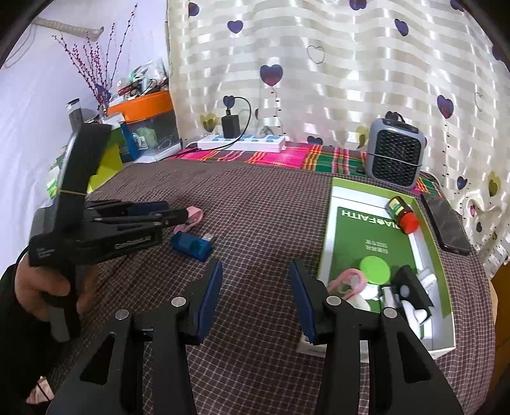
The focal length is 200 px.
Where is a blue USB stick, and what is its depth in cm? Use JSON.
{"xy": [191, 244], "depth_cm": 21.9}
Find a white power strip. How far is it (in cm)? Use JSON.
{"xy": [241, 142], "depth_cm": 49.4}
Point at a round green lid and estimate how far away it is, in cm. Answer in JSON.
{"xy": [375, 270], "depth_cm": 14.9}
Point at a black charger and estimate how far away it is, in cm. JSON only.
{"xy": [231, 126], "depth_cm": 50.0}
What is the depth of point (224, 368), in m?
0.120
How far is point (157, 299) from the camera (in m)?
0.174
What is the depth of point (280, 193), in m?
0.318
